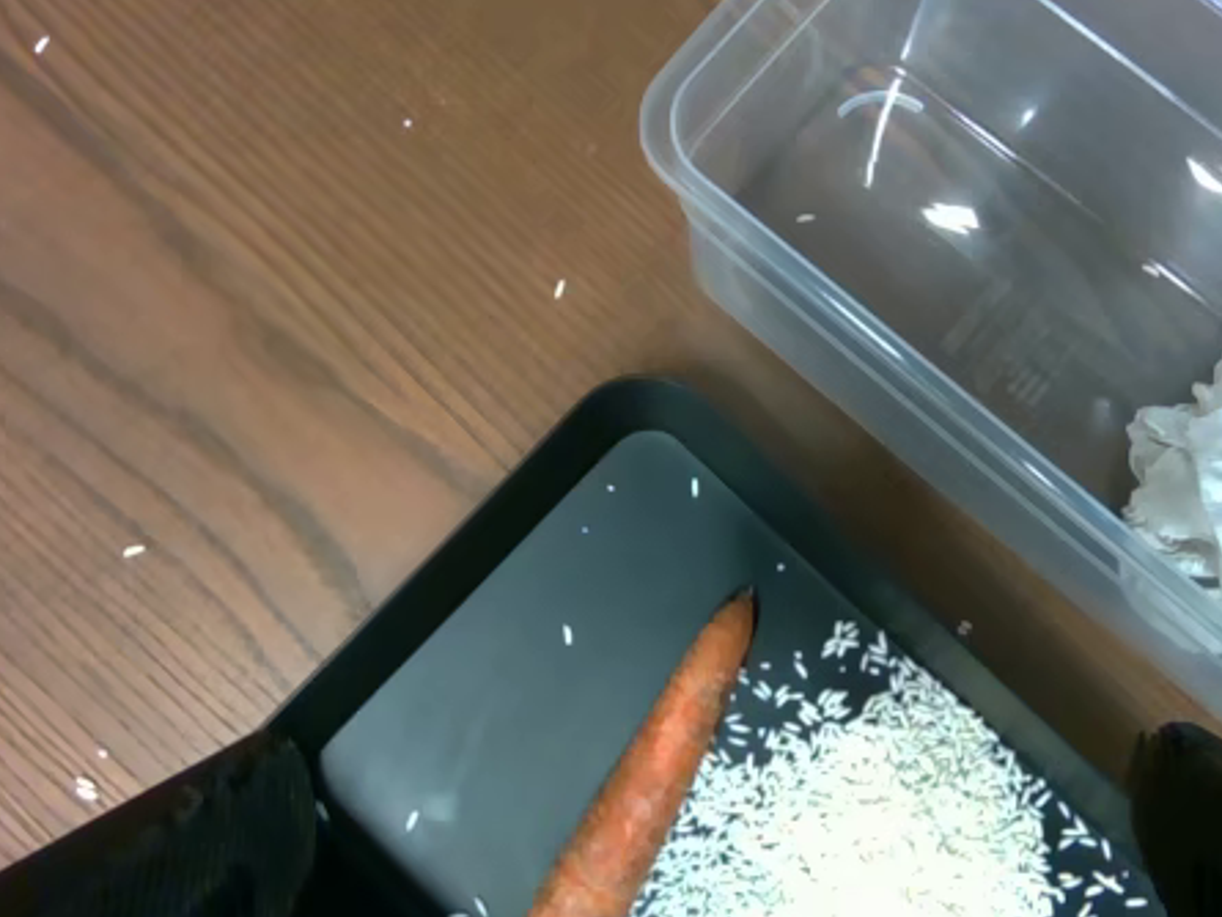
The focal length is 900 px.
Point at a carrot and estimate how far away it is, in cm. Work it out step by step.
Location: (602, 868)
Edges: (618, 761), (685, 793)
Size in pixels = √((685 - 618)² + (793 - 761)²) = 74 px
Real size ≈ 2.3 cm
Depth = focal length × real size / size in pixels = 900 × 2.3 / 74 = 28.0 cm
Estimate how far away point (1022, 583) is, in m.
0.304
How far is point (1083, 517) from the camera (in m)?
0.213
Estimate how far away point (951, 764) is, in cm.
29.0
